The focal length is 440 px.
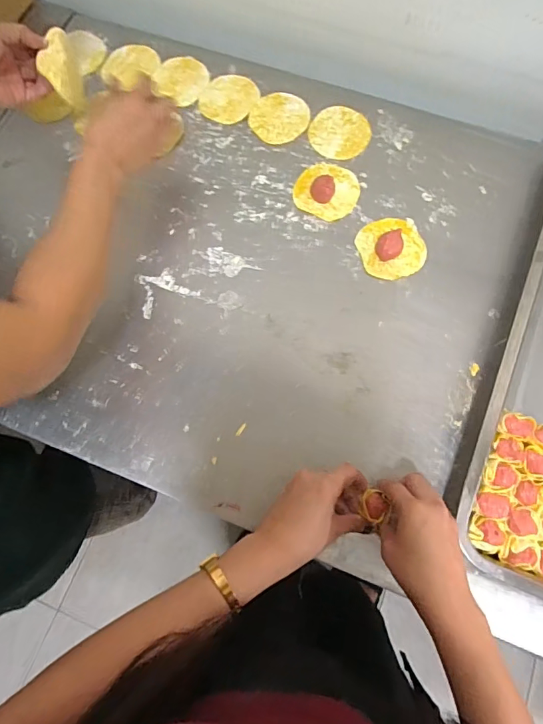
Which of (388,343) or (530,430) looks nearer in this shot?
(530,430)

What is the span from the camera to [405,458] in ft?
1.600

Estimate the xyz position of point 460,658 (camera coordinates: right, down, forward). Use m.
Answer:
(0.138, 0.217, 0.323)

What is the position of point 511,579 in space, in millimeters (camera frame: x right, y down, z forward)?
(218, 198, 401)

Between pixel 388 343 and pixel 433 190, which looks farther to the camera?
pixel 433 190

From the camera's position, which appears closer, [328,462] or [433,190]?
[328,462]

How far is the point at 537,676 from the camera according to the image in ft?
3.493

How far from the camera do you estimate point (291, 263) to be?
557 millimetres

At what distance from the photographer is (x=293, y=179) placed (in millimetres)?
592

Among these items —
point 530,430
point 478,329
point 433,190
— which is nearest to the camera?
point 530,430

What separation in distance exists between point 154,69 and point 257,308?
0.410m

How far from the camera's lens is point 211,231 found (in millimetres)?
574

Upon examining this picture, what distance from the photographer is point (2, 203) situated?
622mm

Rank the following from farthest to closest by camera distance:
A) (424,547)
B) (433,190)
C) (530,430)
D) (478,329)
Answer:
1. (433,190)
2. (478,329)
3. (530,430)
4. (424,547)

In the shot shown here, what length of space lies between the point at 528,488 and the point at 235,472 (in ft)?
0.984

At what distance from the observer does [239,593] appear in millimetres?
365

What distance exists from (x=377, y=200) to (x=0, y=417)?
53.2 centimetres

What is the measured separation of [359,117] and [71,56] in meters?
0.373

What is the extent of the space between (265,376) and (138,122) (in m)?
0.310

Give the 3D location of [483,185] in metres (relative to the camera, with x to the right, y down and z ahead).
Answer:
(0.280, -0.233, 0.583)

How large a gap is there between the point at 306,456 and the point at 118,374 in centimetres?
23.9

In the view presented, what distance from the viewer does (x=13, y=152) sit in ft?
2.022

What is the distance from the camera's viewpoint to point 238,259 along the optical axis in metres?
0.562
